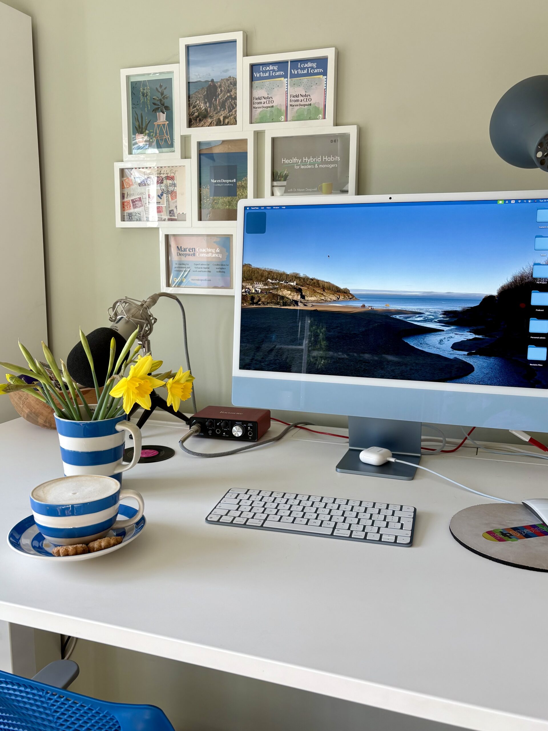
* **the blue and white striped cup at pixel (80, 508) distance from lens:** 1.0 meters.
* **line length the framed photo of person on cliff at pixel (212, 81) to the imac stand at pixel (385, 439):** 0.8 meters.
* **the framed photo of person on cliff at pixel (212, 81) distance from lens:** 1.5 meters.
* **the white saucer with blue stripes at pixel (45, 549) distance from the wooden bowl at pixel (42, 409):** 0.5 meters.
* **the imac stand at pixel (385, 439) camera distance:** 1.3 meters.
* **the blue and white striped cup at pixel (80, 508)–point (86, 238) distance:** 0.9 meters.
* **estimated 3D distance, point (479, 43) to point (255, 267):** 0.6 meters.
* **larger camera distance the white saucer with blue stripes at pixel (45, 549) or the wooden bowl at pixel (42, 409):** The wooden bowl.
